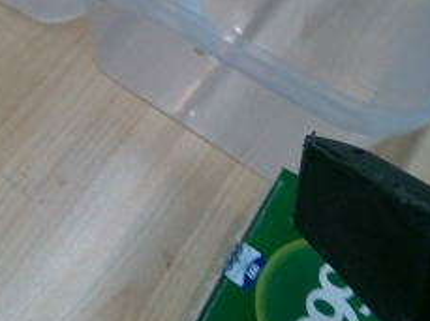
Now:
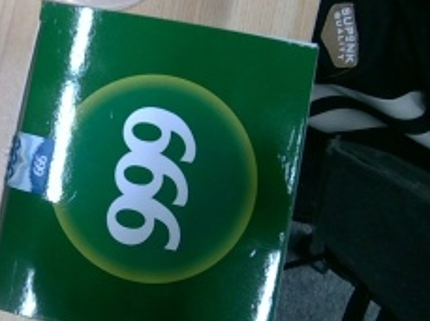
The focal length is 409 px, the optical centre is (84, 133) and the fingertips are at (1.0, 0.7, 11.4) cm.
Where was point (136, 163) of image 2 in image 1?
[325, 299]
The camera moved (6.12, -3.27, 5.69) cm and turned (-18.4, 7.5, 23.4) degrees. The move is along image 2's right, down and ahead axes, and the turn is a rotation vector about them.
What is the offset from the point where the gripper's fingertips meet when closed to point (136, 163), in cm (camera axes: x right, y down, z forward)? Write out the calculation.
Same point in image 1: (325, 299)
Lens distortion: small
Corrected for the turn = (325, 299) rotated by (18.4, -7.5, -23.4) degrees = (267, 71)
Shift in x = 267 - 136 = 131 px
Pixels from centre = 267 - 84 = 183 px
Depth = (focal length × move right - pixels from centre × move ahead) / shift = (409 × 6.12 - 183 × 5.69) / 131 = (2503.08 - 1041.27) / 131 = 1461.81 / 131 = 11.2 cm
Right of the camera = (x - centre x) × depth / focal length = (136 - 84) × 11.2 / 409 = 1.4 cm
Down from the camera = (y - centre y) × depth / focal length = (163 - 133) × 11.2 / 409 = 0.8 cm
Offset = (right, down, depth) - fingertips = (1.4, 0.8, 11.2) - (1.0, 0.7, 11.4) = (0.4, 0.1, -0.2) cm
Is that point where the fingertips would close? yes
